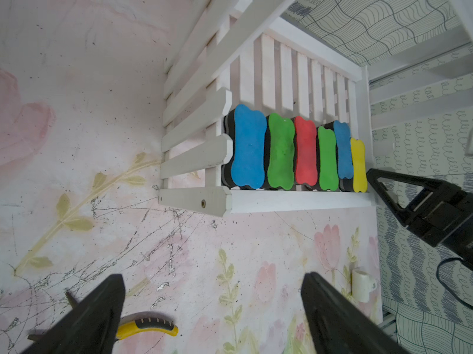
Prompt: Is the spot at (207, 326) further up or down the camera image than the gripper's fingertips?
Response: Down.

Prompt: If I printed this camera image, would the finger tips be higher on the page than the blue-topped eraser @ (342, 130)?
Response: No.

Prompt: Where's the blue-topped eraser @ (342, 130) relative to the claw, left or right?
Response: Right.

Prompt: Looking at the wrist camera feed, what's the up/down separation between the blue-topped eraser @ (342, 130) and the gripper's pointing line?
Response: Up by 16 mm.

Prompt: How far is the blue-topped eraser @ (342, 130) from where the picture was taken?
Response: 261 mm.

